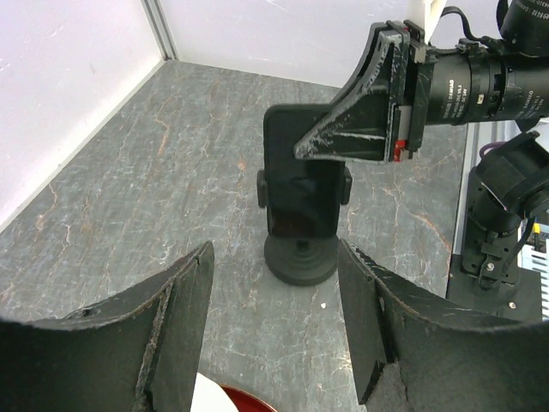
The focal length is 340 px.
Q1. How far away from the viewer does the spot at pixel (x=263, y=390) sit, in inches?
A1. About 16 in.

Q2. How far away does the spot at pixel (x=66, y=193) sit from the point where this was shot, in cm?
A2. The spot at pixel (x=66, y=193) sits about 61 cm away.

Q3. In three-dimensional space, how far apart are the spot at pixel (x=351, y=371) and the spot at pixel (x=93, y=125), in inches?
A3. ~27 in

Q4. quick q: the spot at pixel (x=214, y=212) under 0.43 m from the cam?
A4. no

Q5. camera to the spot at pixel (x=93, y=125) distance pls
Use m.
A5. 0.71 m from the camera.

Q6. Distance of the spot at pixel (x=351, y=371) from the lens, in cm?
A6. Estimated at 41 cm.

